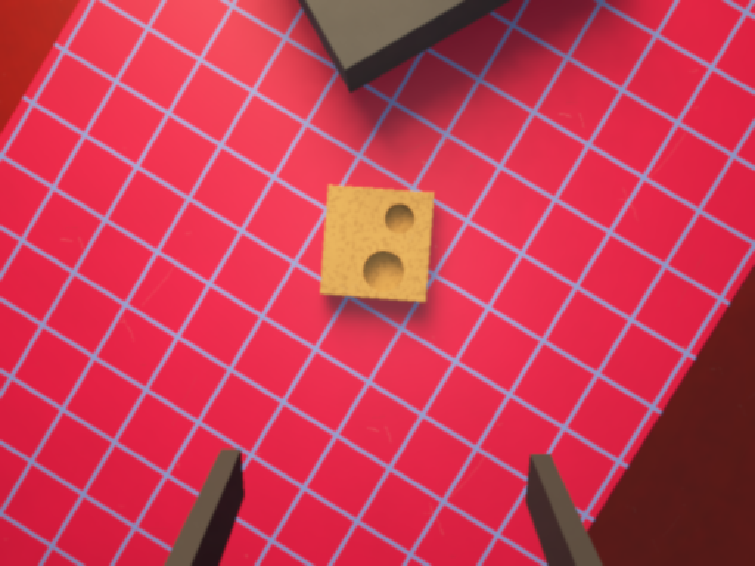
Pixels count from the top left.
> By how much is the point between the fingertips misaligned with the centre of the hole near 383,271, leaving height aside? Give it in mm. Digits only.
52
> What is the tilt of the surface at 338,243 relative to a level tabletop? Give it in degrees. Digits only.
0
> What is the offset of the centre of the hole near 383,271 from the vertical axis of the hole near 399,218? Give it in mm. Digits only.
37
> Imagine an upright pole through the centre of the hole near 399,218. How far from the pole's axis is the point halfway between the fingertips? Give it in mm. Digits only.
87
